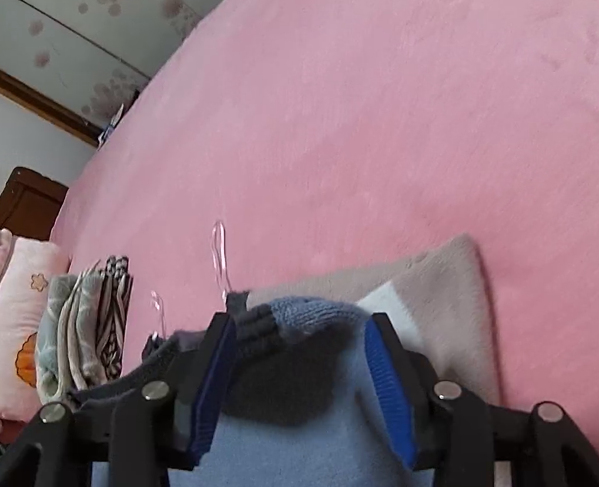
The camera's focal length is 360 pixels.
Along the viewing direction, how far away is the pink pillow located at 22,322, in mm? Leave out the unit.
835
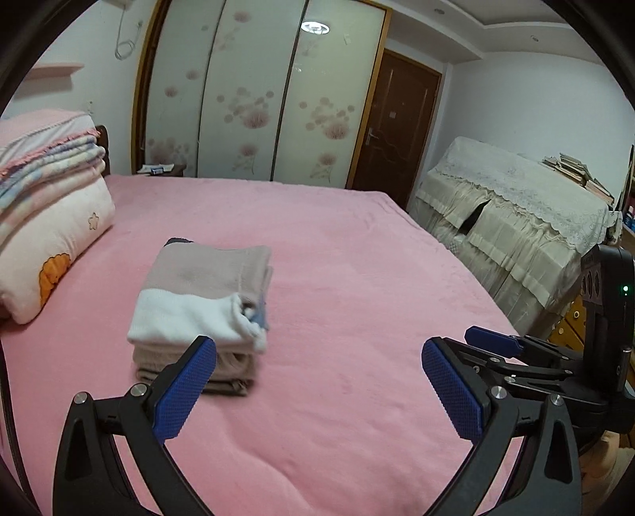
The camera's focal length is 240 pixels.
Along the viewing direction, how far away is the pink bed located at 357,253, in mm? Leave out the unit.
864
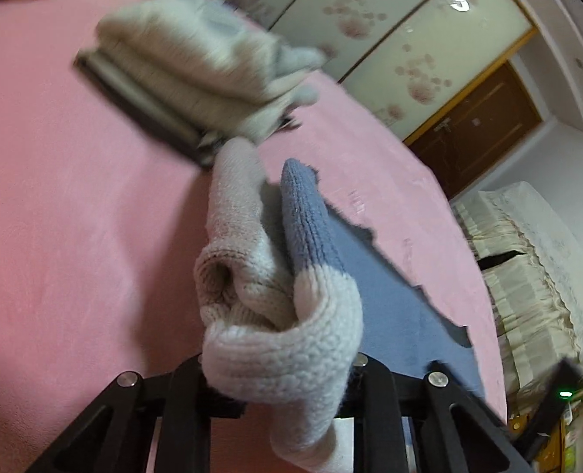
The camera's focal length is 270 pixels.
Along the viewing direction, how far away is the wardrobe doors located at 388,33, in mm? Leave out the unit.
1476
